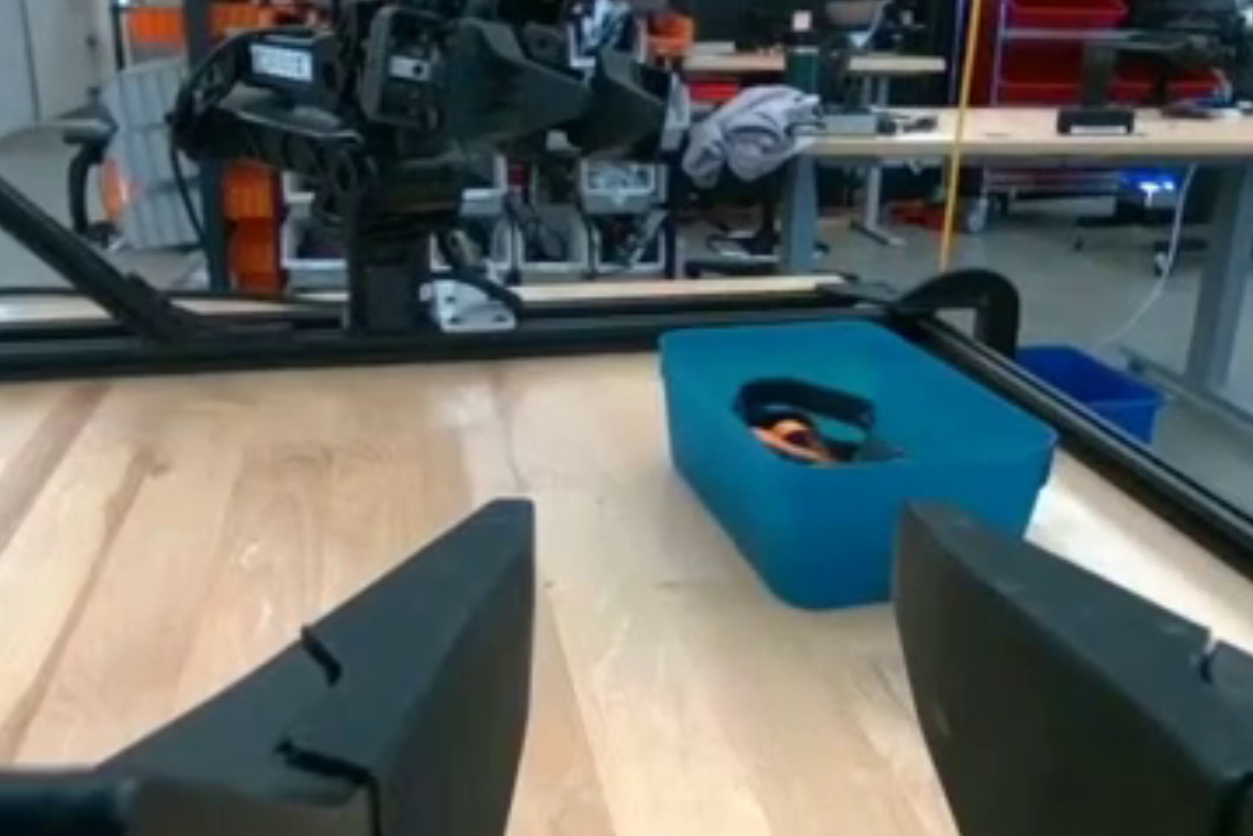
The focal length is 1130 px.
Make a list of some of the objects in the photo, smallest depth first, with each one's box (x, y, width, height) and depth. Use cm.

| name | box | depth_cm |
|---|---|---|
| blue plastic bin | [662, 322, 395, 287] | 44.5 |
| black and orange tool | [735, 378, 165, 87] | 55.5 |
| gray cloth | [682, 84, 137, 105] | 228.3 |
| blue plastic bin | [1015, 346, 151, 98] | 251.5 |

